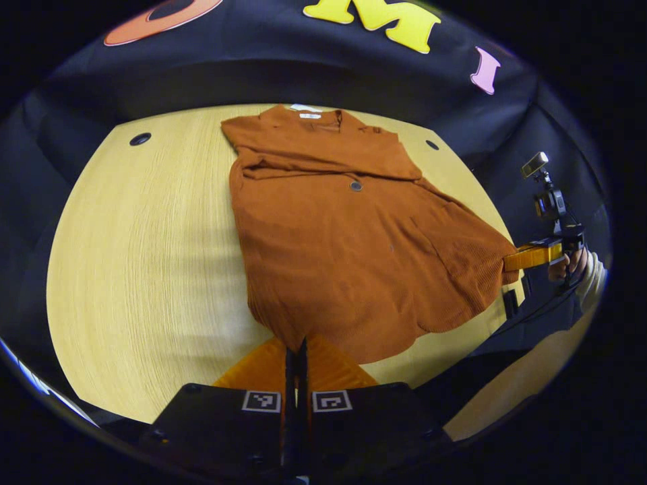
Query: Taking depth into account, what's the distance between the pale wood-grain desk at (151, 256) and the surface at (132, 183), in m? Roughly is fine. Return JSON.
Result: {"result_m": 0.18}
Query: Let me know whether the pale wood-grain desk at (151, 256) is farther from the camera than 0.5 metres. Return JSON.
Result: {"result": false}
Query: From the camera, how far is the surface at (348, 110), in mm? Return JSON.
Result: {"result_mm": 534}
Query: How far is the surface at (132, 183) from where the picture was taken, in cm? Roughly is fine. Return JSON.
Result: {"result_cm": 24}
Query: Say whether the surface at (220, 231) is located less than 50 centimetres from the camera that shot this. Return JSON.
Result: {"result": true}
